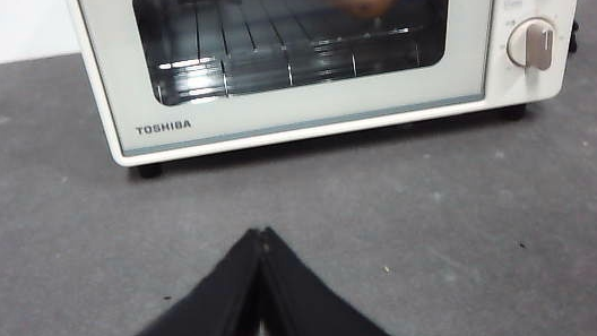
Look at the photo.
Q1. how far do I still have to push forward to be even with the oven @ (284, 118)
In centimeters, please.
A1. about 27.7 cm

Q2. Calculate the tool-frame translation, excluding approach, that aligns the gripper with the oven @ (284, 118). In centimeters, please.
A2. right by 1.9 cm and down by 5.3 cm

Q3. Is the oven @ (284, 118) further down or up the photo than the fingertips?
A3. up

